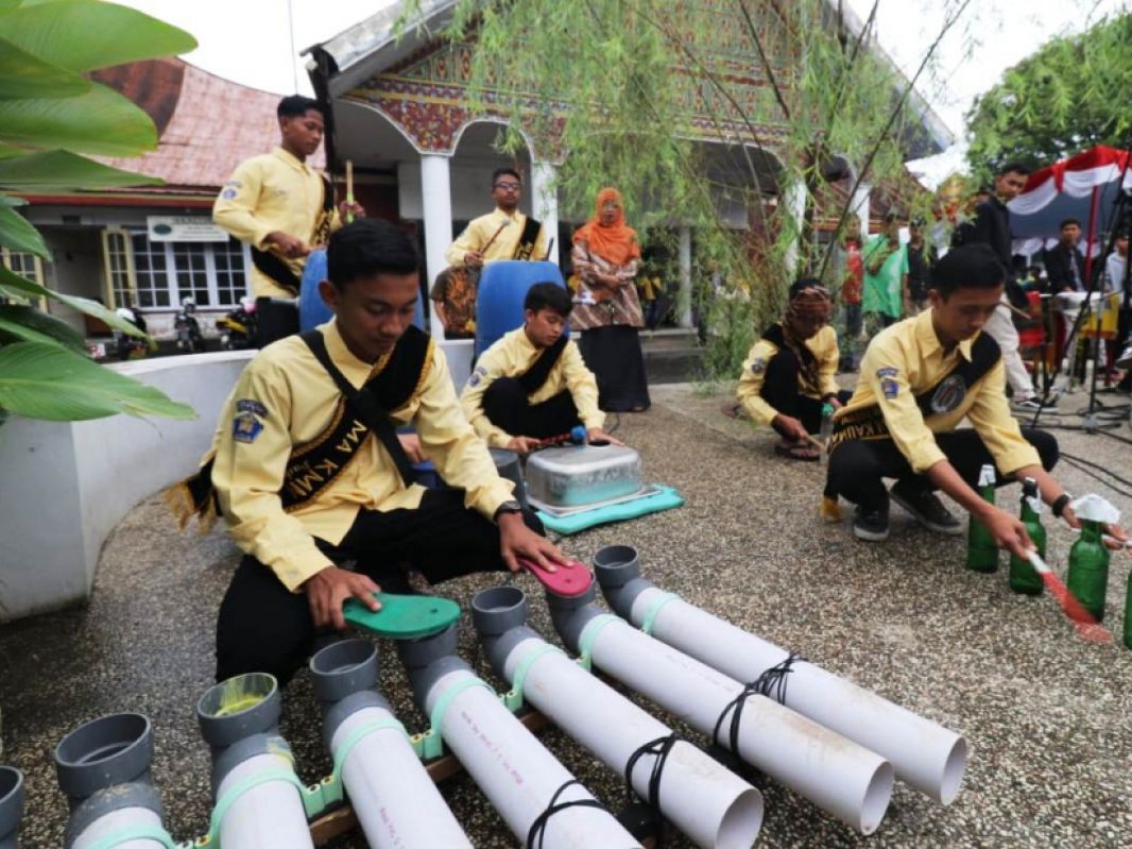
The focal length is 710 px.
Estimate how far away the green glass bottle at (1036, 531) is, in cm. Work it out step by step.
Edges: (1032, 481), (1025, 594)
True size ≈ 35.4 cm
Size in pixels = √((1032 − 1025)² + (594 − 481)²) = 113 px
Depth = focal length × true size / size in pixels = 710 × 35.4 / 113 = 222.4 cm
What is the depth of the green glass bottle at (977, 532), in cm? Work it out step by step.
Edges: (983, 464), (982, 573)
True size ≈ 36.6 cm
Size in pixels = √((983 − 982)² + (573 − 464)²) = 109 px
Depth = focal length × true size / size in pixels = 710 × 36.6 / 109 = 238.4 cm
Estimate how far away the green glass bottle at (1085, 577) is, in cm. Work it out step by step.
Edges: (1098, 522), (1090, 614)
True size ≈ 26.1 cm
Size in pixels = √((1098 − 1090)² + (614 − 522)²) = 92 px
Depth = focal length × true size / size in pixels = 710 × 26.1 / 92 = 201.4 cm
